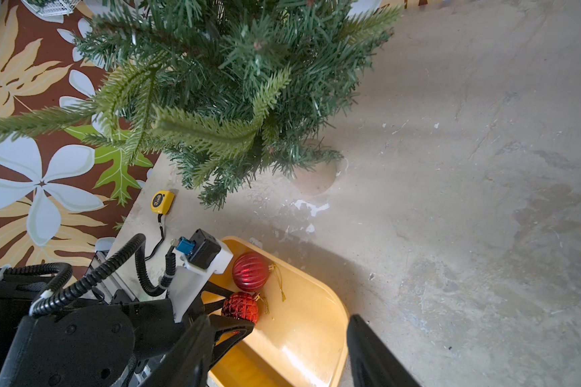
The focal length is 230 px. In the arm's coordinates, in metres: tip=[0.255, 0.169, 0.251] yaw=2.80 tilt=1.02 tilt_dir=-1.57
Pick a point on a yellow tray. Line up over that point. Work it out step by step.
Yellow tray: pixel (286, 363)
Where the gripper would land: (370, 326)
Error right in the image ≈ -0.118 m
Error up in the image ≈ -0.044 m
Image right, in the arm's axes = (cos(yaw), sin(yaw)) = (cos(2.80), sin(2.80)) = (-0.942, 0.335)
Image up, in the arm's axes = (-sin(yaw), cos(yaw)) = (-0.335, -0.942)
Move = error right × image right + error up × image up = -0.118 × (-0.942, 0.335) + (-0.044) × (-0.335, -0.942) = (0.126, 0.002) m
Target = tip + move = (0.255, 0.169) + (0.126, 0.002) = (0.381, 0.171) m
Length of the move = √(0.126² + 0.002²) = 0.126 m
Lined up already (within 0.02 m)? 0.126 ≥ 0.02, so no
